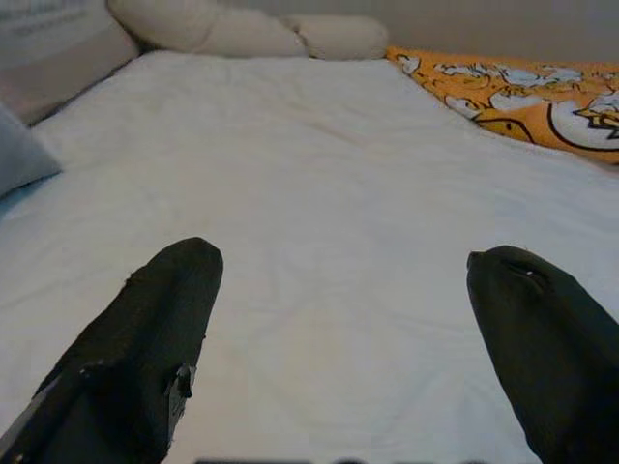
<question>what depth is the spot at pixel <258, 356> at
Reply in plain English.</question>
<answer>It's roughly 11.2 inches from the lens.</answer>
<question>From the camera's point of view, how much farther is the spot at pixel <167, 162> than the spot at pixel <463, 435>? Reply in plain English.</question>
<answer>My estimate is 10.7 inches.</answer>
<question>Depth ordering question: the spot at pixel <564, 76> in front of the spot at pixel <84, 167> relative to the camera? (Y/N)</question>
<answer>N.</answer>
